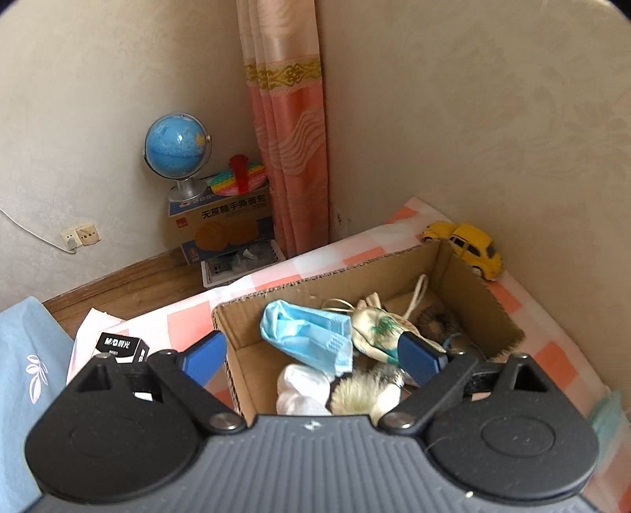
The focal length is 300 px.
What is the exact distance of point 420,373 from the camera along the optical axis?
0.358 feet

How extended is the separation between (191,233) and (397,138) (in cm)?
69.4

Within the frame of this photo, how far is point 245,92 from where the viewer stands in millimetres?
885

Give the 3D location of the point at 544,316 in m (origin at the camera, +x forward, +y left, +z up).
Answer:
(0.270, -0.281, -0.062)

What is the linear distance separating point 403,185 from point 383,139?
0.10 meters

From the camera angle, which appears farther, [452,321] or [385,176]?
[385,176]

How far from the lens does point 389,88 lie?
42.7cm

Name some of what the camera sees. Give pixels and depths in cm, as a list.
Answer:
- crumpled blue face mask (312, 336): 21.3 cm
- yellow toy car (467, 247): 32.2 cm
- cardboard box (469, 292): 25.1 cm
- globe (178, 152): 74.6 cm

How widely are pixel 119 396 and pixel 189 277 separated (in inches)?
45.78

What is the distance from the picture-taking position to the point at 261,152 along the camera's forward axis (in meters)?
0.78

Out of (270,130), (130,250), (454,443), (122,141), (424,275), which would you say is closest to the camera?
(454,443)

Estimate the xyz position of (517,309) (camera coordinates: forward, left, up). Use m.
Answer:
(0.284, -0.244, -0.052)

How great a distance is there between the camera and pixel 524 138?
24.1 centimetres

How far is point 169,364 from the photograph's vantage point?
83mm

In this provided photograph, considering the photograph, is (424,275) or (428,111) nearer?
(424,275)

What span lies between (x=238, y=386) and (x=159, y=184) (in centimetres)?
100.2

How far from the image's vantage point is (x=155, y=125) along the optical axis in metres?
0.71

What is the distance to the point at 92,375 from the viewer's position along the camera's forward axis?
7.0cm
